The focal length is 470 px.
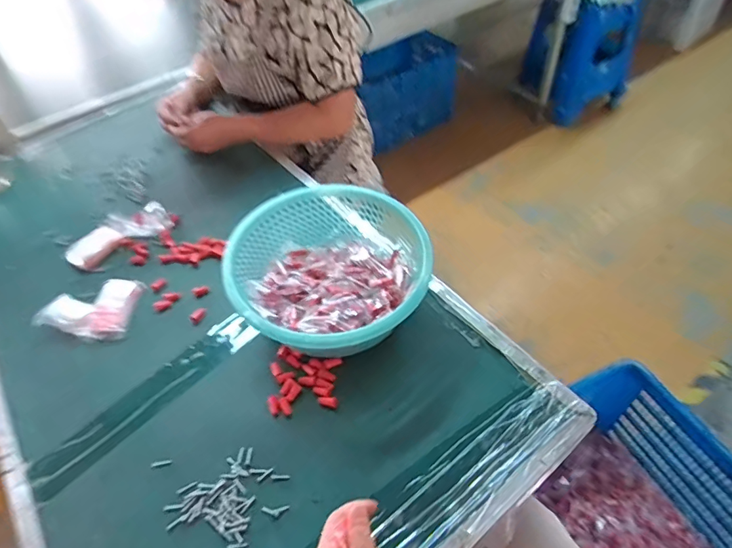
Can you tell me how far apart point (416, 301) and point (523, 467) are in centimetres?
22.6

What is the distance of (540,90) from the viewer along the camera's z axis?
7.155 ft

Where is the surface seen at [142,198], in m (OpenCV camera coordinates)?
(-0.430, -0.144, 0.910)

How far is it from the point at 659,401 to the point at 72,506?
1.12m

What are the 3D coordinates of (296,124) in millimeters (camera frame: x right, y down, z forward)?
(-150, -325, 1027)

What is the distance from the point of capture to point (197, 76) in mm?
1097

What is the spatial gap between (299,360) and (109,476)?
275 mm

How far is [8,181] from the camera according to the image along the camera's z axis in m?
0.98

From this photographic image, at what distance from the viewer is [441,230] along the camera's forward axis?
1.73m

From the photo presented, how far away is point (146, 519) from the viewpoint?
1.920ft

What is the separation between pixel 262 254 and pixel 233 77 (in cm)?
50.5

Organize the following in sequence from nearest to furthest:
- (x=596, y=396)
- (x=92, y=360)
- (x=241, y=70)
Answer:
(x=92, y=360) < (x=241, y=70) < (x=596, y=396)

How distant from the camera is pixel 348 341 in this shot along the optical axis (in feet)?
1.95

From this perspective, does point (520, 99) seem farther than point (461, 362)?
Yes

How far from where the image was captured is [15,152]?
1.08 m

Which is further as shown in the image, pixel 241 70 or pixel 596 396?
pixel 596 396

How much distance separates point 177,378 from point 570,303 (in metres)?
1.42

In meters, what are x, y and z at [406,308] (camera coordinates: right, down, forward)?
(0.052, 0.043, 0.597)

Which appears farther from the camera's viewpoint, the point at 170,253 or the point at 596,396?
the point at 596,396

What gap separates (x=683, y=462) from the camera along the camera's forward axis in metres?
1.06

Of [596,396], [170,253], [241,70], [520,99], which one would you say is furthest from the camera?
[520,99]

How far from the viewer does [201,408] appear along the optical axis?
665 millimetres

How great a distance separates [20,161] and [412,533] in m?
1.11
